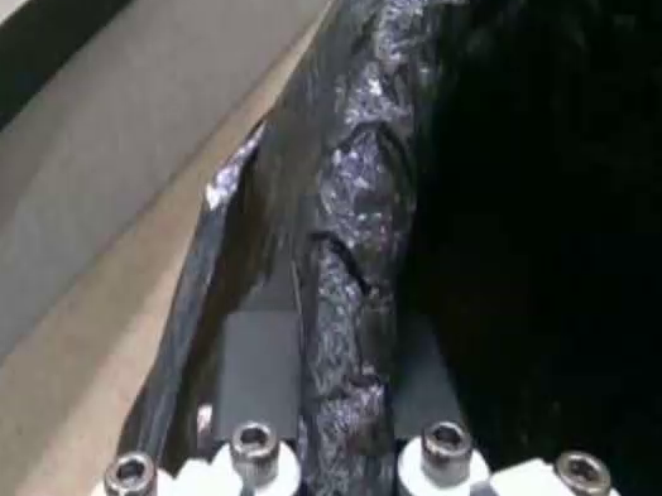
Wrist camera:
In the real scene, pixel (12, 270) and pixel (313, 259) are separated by 56.8 centimeters, point to point.
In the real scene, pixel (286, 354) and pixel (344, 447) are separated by 2.0 centimeters, point to point.
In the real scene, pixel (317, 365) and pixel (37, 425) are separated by 53.6 centimeters, point to point.
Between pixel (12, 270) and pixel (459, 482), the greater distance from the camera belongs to pixel (12, 270).
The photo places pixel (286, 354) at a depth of 10.6 centimeters.
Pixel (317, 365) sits 9.4 centimeters from the camera.
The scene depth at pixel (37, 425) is 54.4 centimeters.
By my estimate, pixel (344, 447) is 9.0 centimeters from the camera.
